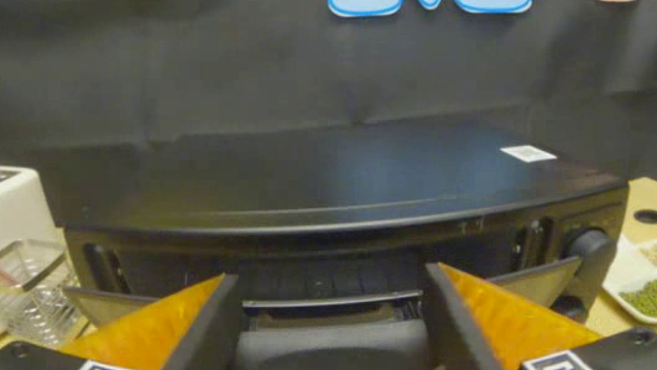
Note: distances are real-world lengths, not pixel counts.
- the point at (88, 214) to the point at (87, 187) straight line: 17.5 inches
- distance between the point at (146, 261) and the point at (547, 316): 7.8 inches
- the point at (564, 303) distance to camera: 9.2 inches
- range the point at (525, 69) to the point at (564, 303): 19.8 inches
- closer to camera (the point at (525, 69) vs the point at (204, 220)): the point at (204, 220)
